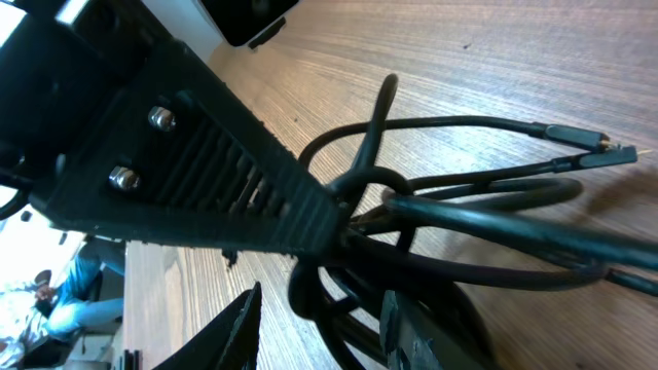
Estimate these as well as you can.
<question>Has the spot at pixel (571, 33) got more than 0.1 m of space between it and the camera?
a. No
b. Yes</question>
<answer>b</answer>
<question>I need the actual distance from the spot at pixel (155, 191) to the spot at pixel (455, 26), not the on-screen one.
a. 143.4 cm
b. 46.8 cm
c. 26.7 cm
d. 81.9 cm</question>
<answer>c</answer>
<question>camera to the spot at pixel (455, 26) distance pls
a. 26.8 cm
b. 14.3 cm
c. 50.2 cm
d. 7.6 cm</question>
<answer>a</answer>
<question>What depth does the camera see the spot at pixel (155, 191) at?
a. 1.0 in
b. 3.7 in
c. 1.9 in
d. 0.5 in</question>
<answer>b</answer>
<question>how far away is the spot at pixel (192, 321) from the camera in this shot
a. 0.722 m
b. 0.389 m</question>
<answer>b</answer>
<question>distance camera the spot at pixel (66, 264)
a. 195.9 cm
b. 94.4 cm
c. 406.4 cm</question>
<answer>a</answer>
